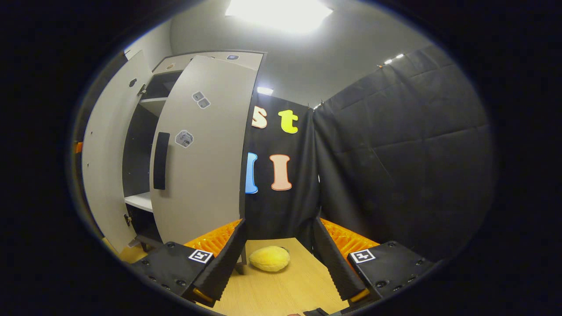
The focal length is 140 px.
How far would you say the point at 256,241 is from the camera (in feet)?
2.734

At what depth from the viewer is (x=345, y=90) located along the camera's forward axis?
2.784 feet

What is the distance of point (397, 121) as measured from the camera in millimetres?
501

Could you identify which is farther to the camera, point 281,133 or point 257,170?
point 281,133

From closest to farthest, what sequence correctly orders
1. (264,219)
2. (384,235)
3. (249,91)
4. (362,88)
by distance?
(249,91), (384,235), (362,88), (264,219)

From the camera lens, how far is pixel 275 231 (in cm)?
94.7

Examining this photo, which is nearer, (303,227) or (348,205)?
(348,205)

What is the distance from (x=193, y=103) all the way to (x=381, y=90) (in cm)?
92.0

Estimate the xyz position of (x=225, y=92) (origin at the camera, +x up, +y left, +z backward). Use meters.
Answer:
(0.239, 0.172, -0.360)

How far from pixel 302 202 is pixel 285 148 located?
500mm

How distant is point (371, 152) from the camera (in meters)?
0.686

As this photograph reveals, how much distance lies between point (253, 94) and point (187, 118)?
225mm

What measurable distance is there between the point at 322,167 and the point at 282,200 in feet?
1.407

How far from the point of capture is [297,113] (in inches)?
48.03

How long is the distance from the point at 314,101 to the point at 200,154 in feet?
4.574

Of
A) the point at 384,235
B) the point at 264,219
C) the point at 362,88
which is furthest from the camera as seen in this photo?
the point at 264,219

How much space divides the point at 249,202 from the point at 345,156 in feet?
2.444

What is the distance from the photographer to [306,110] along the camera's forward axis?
1.268 metres

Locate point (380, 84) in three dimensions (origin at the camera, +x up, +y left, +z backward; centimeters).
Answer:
(52.2, -59.1, -55.8)

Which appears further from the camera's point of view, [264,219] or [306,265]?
[264,219]

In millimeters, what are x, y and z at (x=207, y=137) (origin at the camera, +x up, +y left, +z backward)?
(73, 203, -339)

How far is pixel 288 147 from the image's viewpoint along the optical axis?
3.627 ft

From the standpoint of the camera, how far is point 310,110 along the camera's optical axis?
1281 millimetres
